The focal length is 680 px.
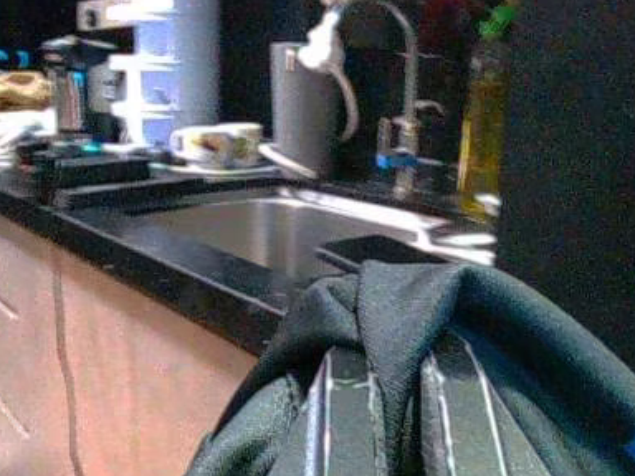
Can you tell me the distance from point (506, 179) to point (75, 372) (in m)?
0.749

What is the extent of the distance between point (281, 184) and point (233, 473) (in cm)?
103.3

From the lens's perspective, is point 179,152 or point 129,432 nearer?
point 129,432

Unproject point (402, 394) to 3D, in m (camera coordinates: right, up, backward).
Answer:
(0.011, -0.020, -0.088)

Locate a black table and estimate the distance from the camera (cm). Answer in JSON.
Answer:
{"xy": [184, 268], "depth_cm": 65.2}

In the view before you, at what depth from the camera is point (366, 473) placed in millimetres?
73

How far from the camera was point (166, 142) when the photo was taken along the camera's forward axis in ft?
4.663

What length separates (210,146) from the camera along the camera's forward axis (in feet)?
3.951

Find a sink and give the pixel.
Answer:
(283, 218)

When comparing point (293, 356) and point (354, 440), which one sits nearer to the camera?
point (354, 440)

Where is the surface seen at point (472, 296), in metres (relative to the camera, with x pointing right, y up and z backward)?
(0.023, -0.009, -0.101)

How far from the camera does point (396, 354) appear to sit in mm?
92

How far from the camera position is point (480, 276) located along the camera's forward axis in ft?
0.335

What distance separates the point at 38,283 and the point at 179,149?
16.42 inches

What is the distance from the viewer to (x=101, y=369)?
850 mm

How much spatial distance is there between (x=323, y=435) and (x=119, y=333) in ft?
2.534

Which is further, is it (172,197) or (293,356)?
(172,197)

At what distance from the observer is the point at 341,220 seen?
0.920 meters

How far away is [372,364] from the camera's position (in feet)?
0.303
